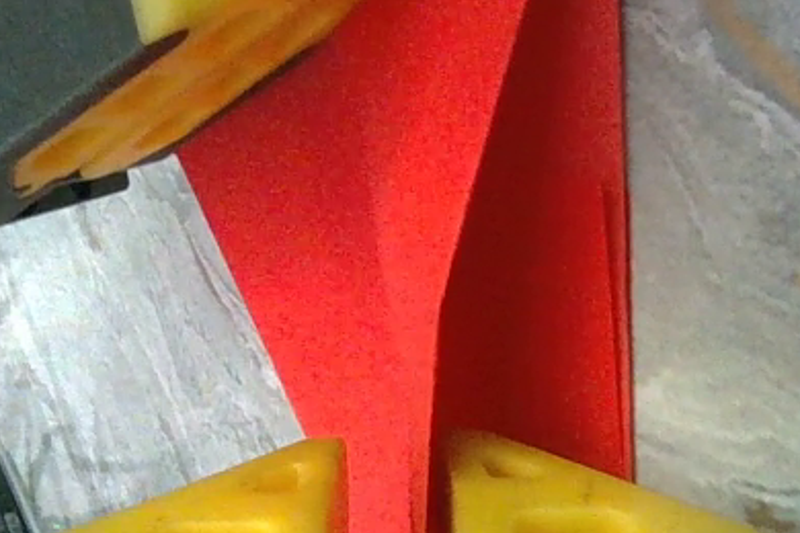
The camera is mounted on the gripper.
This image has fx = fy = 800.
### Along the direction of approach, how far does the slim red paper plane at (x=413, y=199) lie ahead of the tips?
2.1 centimetres

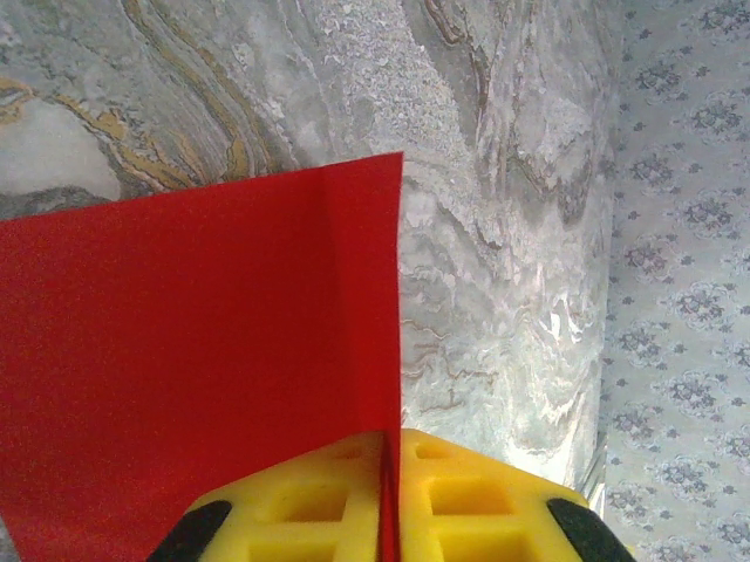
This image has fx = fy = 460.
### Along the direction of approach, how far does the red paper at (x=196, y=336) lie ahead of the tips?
2.3 centimetres

